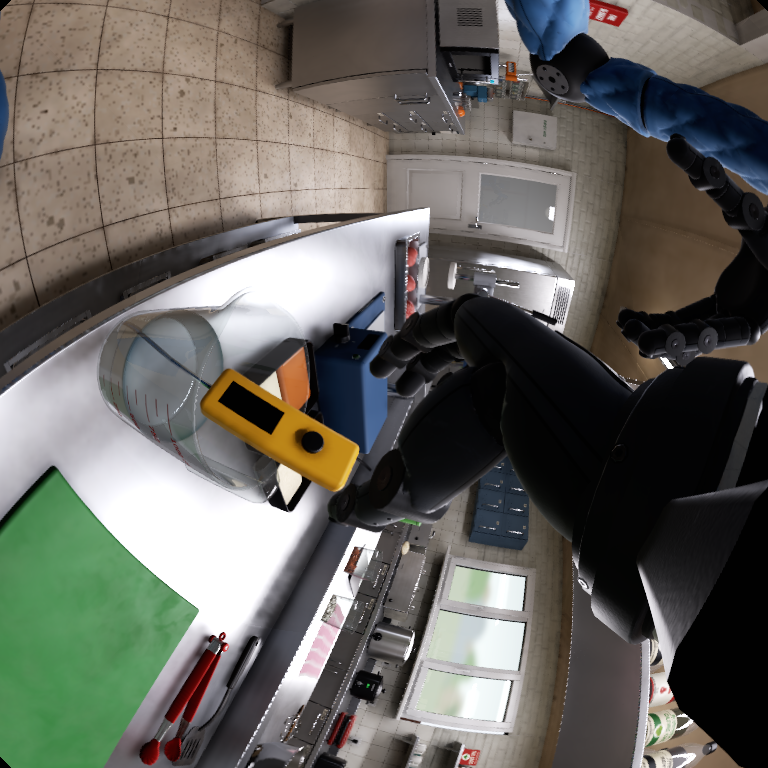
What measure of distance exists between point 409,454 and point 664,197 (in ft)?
10.174

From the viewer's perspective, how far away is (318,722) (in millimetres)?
1259

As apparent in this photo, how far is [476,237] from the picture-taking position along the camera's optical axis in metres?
3.150

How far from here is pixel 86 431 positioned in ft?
0.586

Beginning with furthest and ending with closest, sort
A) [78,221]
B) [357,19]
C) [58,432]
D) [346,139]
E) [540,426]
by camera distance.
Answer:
1. [346,139]
2. [357,19]
3. [78,221]
4. [58,432]
5. [540,426]

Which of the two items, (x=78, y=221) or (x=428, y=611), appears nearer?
(x=78, y=221)

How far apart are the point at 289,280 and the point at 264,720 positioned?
80.4 centimetres

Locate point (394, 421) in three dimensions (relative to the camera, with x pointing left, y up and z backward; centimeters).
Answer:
(-3.6, -12.7, -108.9)

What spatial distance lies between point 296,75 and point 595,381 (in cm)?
198.1

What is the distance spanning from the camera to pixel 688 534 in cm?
1.6

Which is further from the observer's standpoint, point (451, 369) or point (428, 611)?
point (451, 369)

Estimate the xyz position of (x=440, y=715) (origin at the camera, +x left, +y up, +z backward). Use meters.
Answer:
(-0.454, -2.664, -1.580)

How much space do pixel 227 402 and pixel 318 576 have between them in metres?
0.599

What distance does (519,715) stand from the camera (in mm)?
1515

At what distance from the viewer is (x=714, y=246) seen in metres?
1.081

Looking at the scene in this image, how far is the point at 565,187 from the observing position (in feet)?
8.304

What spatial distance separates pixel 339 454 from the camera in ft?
0.743

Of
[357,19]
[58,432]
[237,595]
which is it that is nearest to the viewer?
[58,432]

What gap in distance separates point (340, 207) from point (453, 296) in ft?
4.286

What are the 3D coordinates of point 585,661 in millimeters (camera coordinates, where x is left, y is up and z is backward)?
(-482, -664, -457)

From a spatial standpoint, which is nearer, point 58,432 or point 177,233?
point 58,432

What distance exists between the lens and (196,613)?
0.948ft

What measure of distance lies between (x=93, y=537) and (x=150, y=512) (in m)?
0.079
